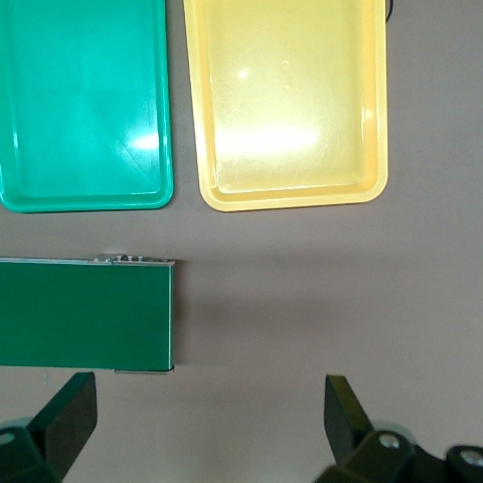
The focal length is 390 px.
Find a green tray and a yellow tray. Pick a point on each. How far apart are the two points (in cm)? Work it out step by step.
Green tray: at (74, 74), depth: about 55.0 cm
Yellow tray: at (290, 86), depth: about 55.1 cm
Gap in the image plane: about 30.7 cm
Depth gap = 55.1 - 55.0 = 0.1 cm
Distance = sqrt(gap in the image plane^2 + depth gap^2) = sqrt(30.7^2 + 0.1^2) = 30.7 cm
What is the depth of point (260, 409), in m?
0.621
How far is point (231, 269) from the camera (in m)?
0.589
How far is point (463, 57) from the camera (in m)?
0.545
